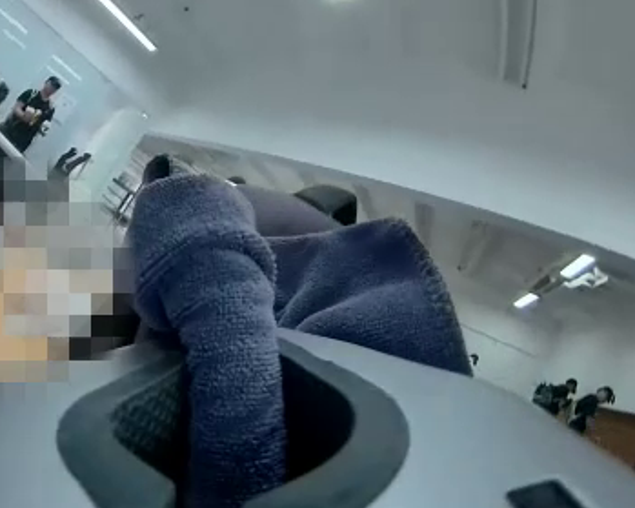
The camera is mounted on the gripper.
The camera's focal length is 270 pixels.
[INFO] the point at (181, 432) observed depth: 79 mm
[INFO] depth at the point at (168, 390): 70 mm
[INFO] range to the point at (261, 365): 79 mm
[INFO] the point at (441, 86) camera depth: 2359 mm
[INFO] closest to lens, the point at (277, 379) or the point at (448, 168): The point at (277, 379)
